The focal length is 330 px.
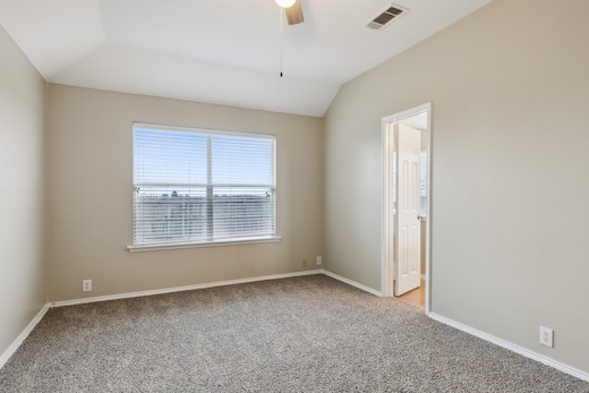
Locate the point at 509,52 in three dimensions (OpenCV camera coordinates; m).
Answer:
(1.71, -1.14, 2.55)

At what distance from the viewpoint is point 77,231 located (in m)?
3.94

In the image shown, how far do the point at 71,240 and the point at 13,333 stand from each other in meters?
1.31

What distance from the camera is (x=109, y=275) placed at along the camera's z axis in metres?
4.08

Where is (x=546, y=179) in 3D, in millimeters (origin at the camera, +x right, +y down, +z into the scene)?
(1828, -123, 2296)

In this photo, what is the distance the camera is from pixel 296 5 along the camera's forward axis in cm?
230

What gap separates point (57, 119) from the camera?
12.7 feet

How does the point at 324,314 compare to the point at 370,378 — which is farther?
the point at 324,314

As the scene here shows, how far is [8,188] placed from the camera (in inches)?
108

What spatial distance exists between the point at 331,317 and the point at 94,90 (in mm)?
3686

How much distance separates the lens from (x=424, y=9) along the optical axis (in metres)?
2.80

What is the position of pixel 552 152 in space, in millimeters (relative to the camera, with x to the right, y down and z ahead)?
(1843, -316, 2265)

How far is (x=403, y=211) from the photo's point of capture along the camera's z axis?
13.4 feet

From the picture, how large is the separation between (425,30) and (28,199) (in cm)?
404

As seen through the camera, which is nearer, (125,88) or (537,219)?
(537,219)

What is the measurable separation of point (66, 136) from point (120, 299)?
196 centimetres

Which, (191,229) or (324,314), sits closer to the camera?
(324,314)

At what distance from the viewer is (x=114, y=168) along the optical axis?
4.10m

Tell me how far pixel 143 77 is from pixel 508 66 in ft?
12.2

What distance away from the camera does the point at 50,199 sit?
3.82m

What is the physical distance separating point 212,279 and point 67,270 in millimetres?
1620

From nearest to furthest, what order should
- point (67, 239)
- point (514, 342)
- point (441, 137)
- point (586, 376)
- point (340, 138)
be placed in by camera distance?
point (586, 376), point (514, 342), point (441, 137), point (67, 239), point (340, 138)

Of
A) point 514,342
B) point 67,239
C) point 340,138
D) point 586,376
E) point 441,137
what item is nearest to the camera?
point 586,376
